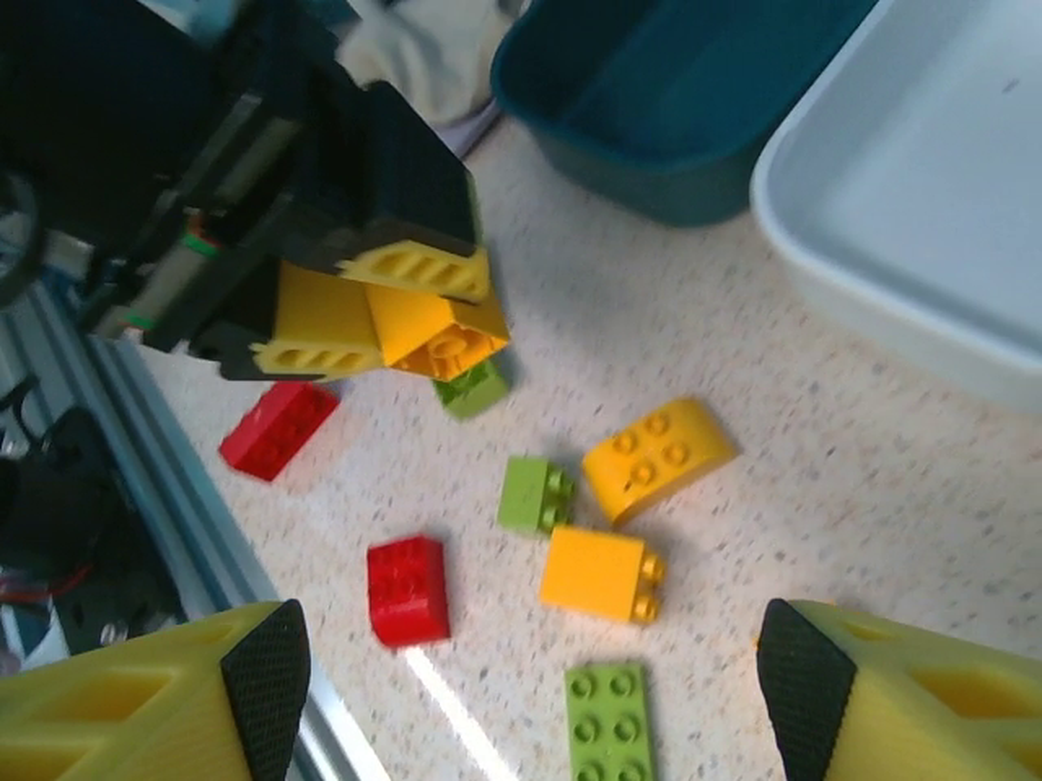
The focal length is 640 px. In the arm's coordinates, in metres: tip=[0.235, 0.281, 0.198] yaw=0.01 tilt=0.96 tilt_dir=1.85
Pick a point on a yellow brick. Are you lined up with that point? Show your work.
Yellow brick: at (678, 443)
Where the gripper would land if it went straight down: (700, 677)
Offset right in the image ≈ 0.005 m, after correcting for the viewing angle (in raw pixels, the point is left of the landing spot)
Offset up in the image ≈ 0.090 m
Image right, in the arm's axes = (cos(yaw), sin(yaw)) = (cos(0.01), sin(0.01)) = (1.000, 0.010)
Image up, in the arm's axes = (-sin(yaw), cos(yaw)) = (-0.010, 1.000)
Move = offset right × image right + offset up × image up = 0.005 × (1.000, 0.010) + 0.090 × (-0.010, 1.000) = (0.004, 0.090) m
New position = tip + move = (0.235, 0.281) + (0.004, 0.090) = (0.239, 0.371) m
Distance to move = √(0.004² + 0.090²) = 0.090 m
Lined up (within 0.02 m)? 0.090 ≥ 0.02, so no
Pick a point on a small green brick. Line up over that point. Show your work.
Small green brick: at (538, 487)
Where the gripper would land if it went straight down: (700, 677)
Offset right in the image ≈ -0.055 m
Offset up in the image ≈ 0.076 m
Image right, in the arm's axes = (cos(yaw), sin(yaw)) = (cos(0.01), sin(0.01)) = (1.000, 0.010)
Image up, in the arm's axes = (-sin(yaw), cos(yaw)) = (-0.010, 1.000)
Move = offset right × image right + offset up × image up = -0.055 × (1.000, 0.010) + 0.076 × (-0.010, 1.000) = (-0.056, 0.075) m
New position = tip + move = (0.235, 0.281) + (-0.056, 0.075) = (0.179, 0.356) m
Distance to move = √((-0.056)² + 0.075²) = 0.094 m
Lined up before moving (within 0.02 m)? 0.094 ≥ 0.02, so no
